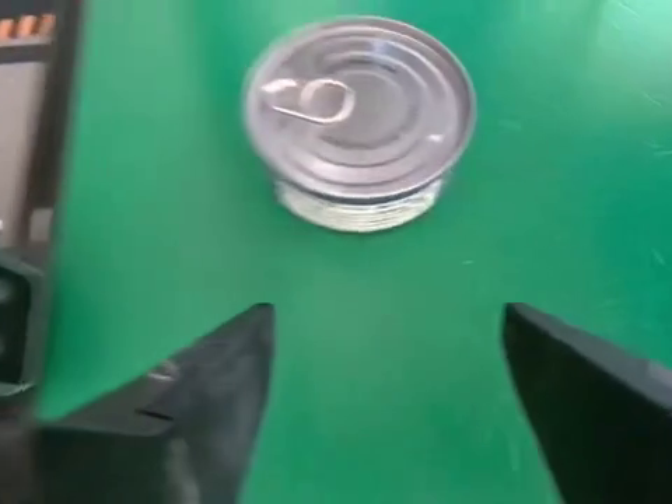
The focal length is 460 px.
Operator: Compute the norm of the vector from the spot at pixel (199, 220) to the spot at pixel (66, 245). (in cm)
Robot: 5.5 cm
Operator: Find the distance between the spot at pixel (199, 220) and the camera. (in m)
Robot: 0.197 m
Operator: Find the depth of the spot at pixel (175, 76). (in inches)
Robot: 9.0 in
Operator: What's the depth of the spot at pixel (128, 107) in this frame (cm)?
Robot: 22.2 cm
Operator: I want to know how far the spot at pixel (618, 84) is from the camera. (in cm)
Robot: 21.7 cm
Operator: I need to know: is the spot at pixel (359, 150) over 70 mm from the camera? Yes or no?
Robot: yes
